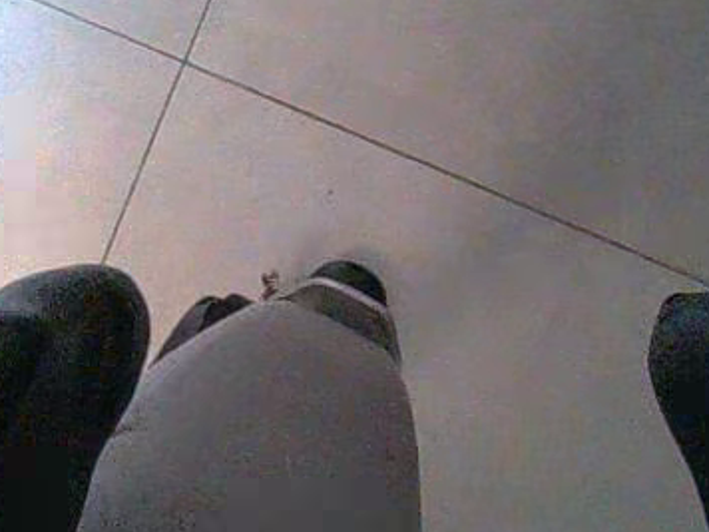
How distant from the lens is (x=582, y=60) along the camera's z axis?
594 millimetres

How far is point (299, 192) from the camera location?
0.59 meters

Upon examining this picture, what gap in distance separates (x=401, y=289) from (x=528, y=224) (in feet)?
0.35

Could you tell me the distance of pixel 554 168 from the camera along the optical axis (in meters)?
0.60

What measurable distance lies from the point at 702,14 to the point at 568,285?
0.22 m

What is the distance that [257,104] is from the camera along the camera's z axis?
58.6 centimetres

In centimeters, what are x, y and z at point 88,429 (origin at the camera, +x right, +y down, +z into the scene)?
(-2.8, 1.7, 8.6)

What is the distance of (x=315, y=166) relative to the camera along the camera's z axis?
589 mm

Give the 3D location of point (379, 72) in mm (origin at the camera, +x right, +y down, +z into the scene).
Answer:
(18, -143, 595)

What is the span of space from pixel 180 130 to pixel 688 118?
14.78 inches

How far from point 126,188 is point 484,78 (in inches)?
11.01

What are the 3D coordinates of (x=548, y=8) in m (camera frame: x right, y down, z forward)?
(0.142, -0.188, 0.590)

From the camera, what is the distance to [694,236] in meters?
0.61

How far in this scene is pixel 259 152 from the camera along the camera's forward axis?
1.938ft

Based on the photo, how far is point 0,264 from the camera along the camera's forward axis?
0.61 m

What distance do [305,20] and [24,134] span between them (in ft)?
0.74

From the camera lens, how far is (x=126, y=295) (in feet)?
0.32

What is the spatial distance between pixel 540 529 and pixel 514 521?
20mm
